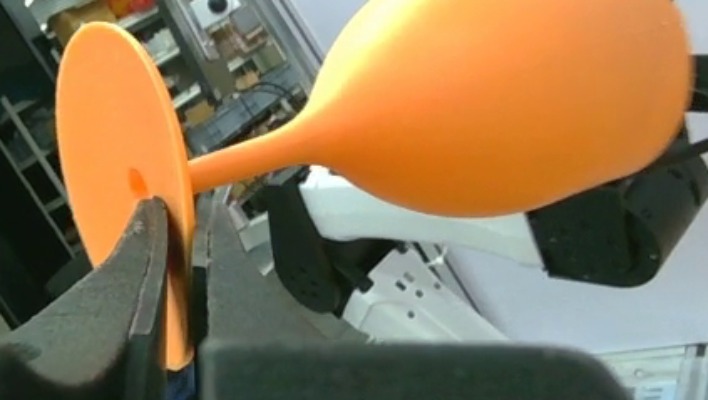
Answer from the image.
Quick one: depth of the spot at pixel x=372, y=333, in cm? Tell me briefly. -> 56 cm, roughly.
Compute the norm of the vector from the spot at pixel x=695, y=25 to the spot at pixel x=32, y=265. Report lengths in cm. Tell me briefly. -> It's about 428 cm.
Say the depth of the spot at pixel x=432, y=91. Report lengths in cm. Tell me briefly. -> The spot at pixel x=432, y=91 sits about 16 cm away.
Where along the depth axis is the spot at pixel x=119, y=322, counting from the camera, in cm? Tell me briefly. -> Roughly 8 cm.
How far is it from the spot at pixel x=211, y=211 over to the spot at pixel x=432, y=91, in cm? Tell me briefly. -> About 6 cm, straight-line.
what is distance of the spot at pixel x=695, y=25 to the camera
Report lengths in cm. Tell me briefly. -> 66 cm.
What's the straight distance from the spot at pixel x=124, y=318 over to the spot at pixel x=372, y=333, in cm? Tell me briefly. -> They're about 49 cm apart.
